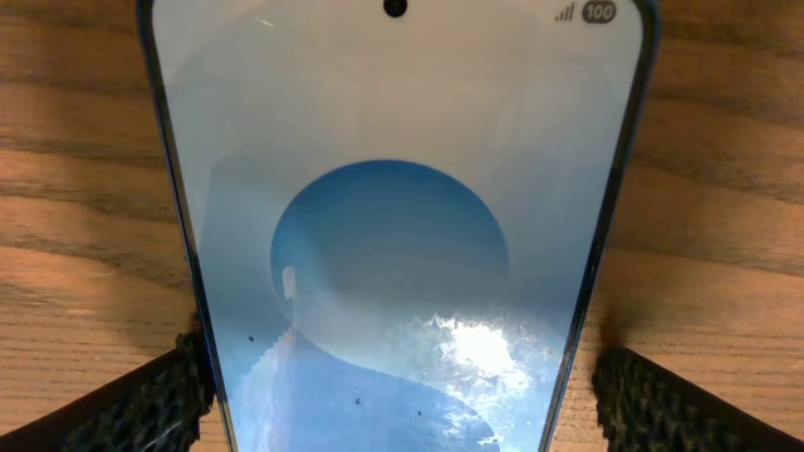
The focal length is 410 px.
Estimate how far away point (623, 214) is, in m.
0.079
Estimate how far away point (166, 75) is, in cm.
6.0
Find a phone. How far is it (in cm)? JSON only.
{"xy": [397, 132], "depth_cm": 6.3}
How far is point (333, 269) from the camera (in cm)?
7.4
